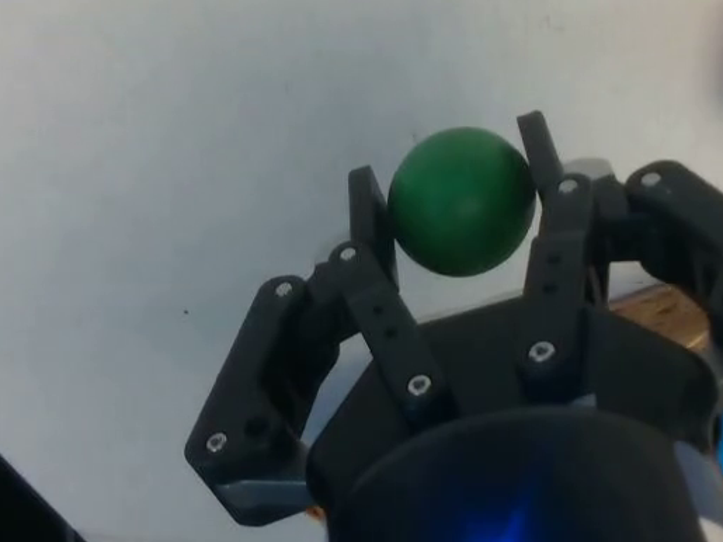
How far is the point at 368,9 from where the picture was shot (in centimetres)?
33.5

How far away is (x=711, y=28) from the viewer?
330mm

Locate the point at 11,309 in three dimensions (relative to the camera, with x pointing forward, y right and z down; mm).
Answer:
(468, -191, 21)

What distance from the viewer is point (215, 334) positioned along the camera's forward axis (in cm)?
47.0

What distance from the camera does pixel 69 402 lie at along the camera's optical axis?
52.1 centimetres

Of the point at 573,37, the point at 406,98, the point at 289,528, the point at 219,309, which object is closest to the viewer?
the point at 573,37

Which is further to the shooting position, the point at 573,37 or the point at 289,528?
the point at 289,528

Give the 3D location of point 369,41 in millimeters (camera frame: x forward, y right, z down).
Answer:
(344, 3, -91)

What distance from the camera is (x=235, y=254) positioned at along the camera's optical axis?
1.404ft

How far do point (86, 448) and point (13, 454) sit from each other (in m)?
0.052

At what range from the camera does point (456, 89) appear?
0.355 metres

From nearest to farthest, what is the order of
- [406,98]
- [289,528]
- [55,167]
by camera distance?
1. [406,98]
2. [55,167]
3. [289,528]

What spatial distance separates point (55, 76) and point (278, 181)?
0.104 metres

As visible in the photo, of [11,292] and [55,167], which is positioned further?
[11,292]

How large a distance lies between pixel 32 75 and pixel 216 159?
83 mm

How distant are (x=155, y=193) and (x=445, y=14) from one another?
0.160 m

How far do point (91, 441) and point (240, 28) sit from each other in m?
0.316

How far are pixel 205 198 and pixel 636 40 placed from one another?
0.200 m

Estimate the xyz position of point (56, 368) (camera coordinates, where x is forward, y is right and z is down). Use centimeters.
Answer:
(50.0, -17.9, 5.7)

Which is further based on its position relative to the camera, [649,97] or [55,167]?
[55,167]

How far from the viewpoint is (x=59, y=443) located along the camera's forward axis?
21.71 inches

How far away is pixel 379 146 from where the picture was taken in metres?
0.377

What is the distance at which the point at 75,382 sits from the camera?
0.508m
